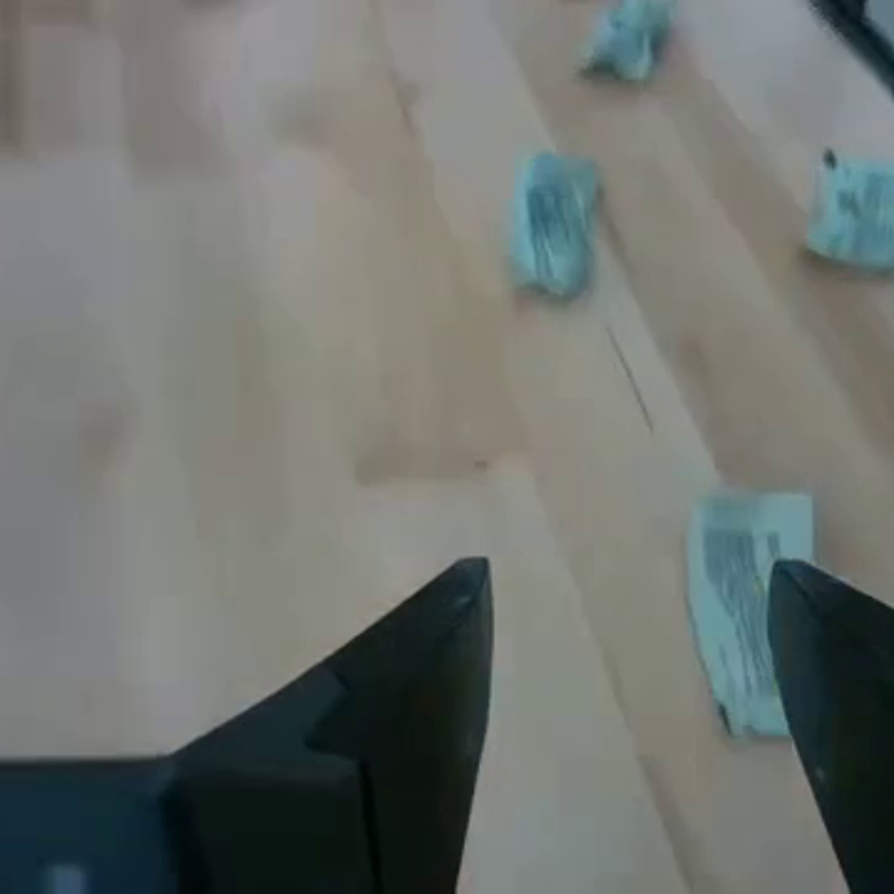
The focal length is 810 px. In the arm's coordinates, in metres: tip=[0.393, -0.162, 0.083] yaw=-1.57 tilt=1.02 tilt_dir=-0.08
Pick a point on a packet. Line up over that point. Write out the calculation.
Packet: pixel (746, 632)
Spot straight below the gripper: (570, 755)
Error right in the image ≈ 0.038 m
Error up in the image ≈ 0.026 m
Image right, in the arm's axes = (cos(yaw), sin(yaw)) = (cos(-1.57), sin(-1.57)) = (0.001, -1.000)
Image up, in the arm's axes = (-sin(yaw), cos(yaw)) = (1.000, 0.001)
Move = error right × image right + error up × image up = 0.038 × (0.001, -1.000) + 0.026 × (1.000, 0.001) = (0.026, -0.038) m
Goal = tip + move = (0.393, -0.162) + (0.026, -0.038) = (0.419, -0.200) m
Distance to move = √(0.026² + (-0.038)²) = 0.046 m
Lined up before moving (within 0.02 m)? 0.046 ≥ 0.02, so no
